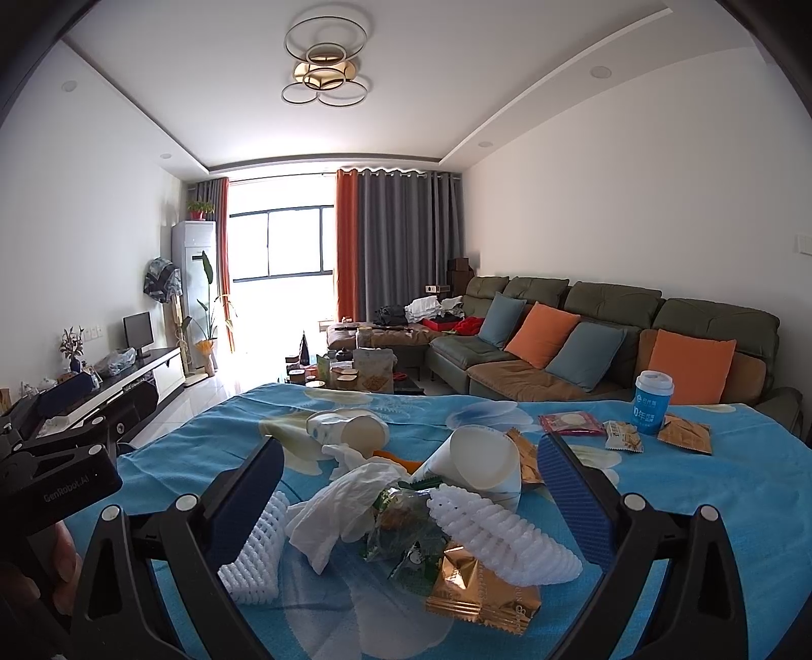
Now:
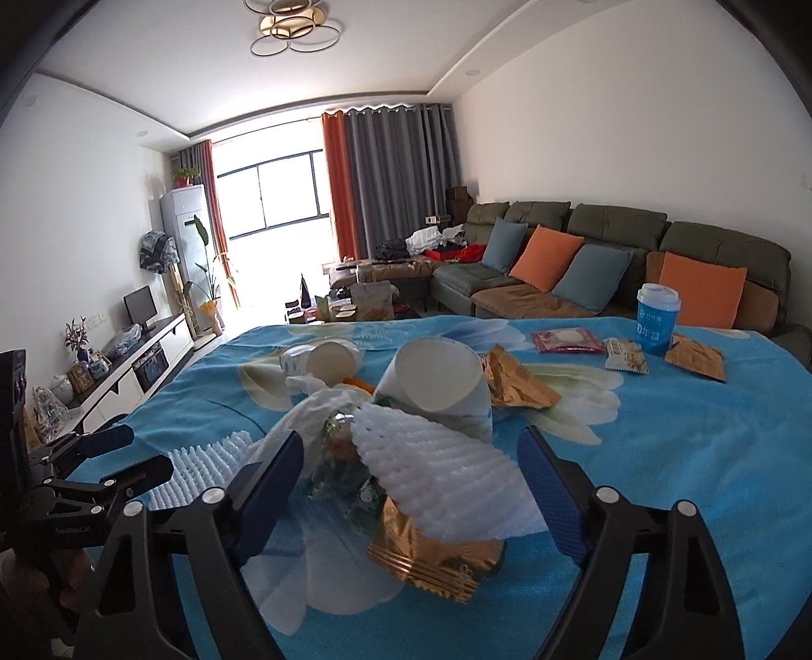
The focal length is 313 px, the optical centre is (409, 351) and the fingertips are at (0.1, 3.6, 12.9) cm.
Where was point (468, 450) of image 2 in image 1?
[515, 519]
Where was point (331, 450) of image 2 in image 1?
[384, 519]
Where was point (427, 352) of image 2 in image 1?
[474, 439]
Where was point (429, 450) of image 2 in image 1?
[495, 521]
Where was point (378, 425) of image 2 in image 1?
[461, 503]
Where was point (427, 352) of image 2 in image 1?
[473, 439]
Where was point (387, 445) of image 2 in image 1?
[468, 519]
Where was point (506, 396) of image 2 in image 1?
[524, 474]
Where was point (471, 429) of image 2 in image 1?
[504, 502]
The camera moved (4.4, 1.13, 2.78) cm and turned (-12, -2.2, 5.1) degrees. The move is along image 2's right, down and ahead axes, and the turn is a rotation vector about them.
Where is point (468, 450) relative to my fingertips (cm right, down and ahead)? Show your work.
Same point in image 1: (515, 519)
Lens distortion: too large to triangulate
Depth ≈ 12.2 cm
Right of the camera ≈ 2.4 cm
Down from the camera ≈ 4.0 cm
From the fingertips = (right, down, depth) − fingertips = (2.4, 4.0, 12.2) − (0.1, 3.6, 12.9) = (2.3, 0.4, -0.7) cm
Between the fingers? maybe
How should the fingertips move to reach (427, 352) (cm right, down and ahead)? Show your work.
Same point in image 1: (474, 439)
Lens distortion: small
Corrected for the turn = (474, 439) rotated by (12, 2.2, -5.1) degrees = (489, 365)
Parallax in x = 489 − 427 = 62 px
Pixels from centre = 489 − 409 = 80 px
Depth = (focal length × move right − pixels from centre × move ahead) / parallax = (313 × 4.4 − 80 × 2.78) / 62 = (1377.2 − 222.4) / 62 = 1154.8 / 62 = 18.6 cm
Right of the camera = (x − centre x) × depth / focal length = (427 − 409) × 18.6 / 313 = 1.1 cm
Down from the camera = (y − centre y) × depth / focal length = (352 − 351) × 18.6 / 313 = 0.1 cm
From the fingertips = (right, down, depth) − fingertips = (1.1, 0.1, 18.6) − (0.1, 3.6, 12.9) = (1.0, -3.5, 5.7) cm
Between the fingers? no
